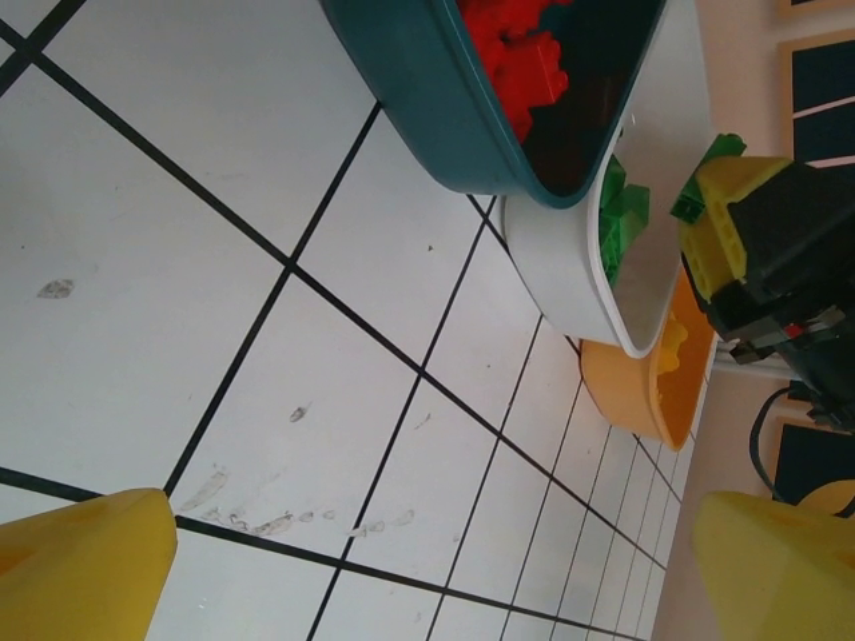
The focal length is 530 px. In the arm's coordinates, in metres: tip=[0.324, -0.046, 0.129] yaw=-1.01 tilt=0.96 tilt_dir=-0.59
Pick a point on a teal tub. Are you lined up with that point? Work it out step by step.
Teal tub: pixel (428, 95)
Where the gripper would land if lowered vertically: (133, 404)
Gap right in the image ≈ 0.102 m
Gap up in the image ≈ 0.110 m
Image right, in the arm's axes = (cos(yaw), sin(yaw)) = (cos(-1.01), sin(-1.01)) = (0.532, -0.847)
Image up, in the arm's axes = (-sin(yaw), cos(yaw)) = (0.847, 0.532)
Move = gap right · image right + gap up · image up = 0.102 · (0.532, -0.847) + 0.110 · (0.847, 0.532) = (0.147, -0.028) m
Target = tip + move = (0.324, -0.046) + (0.147, -0.028) = (0.471, -0.074) m
Distance to move = √(0.147² + (-0.028)²) = 0.150 m
Lined up (within 0.02 m)? 0.150 ≥ 0.02, so no
